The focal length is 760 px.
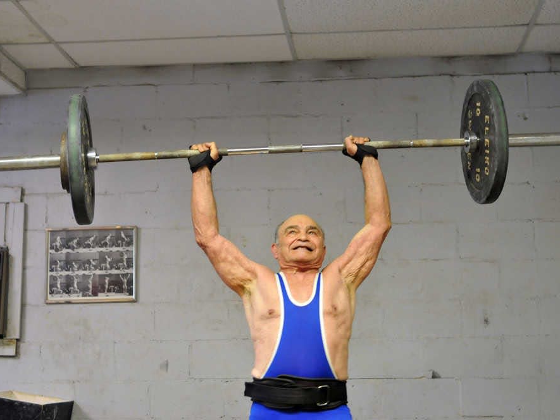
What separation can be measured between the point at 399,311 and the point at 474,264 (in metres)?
0.43

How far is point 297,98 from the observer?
12.8 ft

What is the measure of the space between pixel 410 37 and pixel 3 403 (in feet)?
8.39

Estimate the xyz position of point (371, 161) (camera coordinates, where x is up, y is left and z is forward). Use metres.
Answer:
(0.17, -0.33, 2.70)

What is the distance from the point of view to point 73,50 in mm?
3781

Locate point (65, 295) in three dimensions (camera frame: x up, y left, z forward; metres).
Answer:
(-0.42, 1.07, 3.79)

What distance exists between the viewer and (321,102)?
3.88 metres

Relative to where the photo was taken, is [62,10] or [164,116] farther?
[164,116]

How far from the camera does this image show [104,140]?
12.9 feet

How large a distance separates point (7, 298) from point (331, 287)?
1975 mm

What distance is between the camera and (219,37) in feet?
11.9

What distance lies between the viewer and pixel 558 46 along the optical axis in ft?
12.4

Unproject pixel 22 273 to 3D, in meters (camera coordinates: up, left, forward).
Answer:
(-0.32, 1.30, 3.83)

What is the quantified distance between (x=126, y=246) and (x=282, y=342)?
1.54 m

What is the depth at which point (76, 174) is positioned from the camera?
8.13ft

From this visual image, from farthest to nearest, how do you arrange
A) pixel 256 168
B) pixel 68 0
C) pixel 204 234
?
pixel 256 168
pixel 68 0
pixel 204 234

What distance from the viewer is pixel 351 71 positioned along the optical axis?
3.90 metres

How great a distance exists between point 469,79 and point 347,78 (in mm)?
622

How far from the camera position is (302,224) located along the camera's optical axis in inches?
108

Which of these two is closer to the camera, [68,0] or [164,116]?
[68,0]

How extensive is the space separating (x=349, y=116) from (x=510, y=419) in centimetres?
166

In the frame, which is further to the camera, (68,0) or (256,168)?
(256,168)

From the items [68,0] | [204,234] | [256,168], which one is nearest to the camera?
[204,234]
